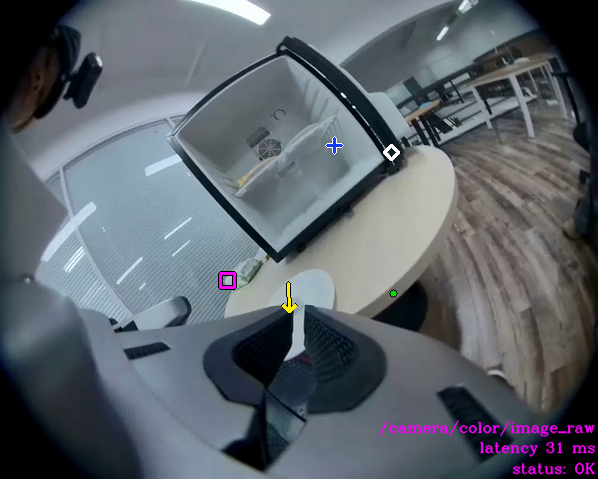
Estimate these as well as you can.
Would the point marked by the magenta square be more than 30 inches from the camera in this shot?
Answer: No.
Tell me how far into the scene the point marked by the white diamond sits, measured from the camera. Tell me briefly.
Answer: The depth is 11.4 inches.
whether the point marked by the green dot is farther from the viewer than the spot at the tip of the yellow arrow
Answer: Yes.
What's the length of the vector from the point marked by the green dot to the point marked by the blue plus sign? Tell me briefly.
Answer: It comes to 19.3 inches.
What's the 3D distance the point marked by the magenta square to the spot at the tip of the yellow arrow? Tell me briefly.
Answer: Somewhere around 22.2 inches.
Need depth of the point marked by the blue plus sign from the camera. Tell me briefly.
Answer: Depth: 17.1 inches.
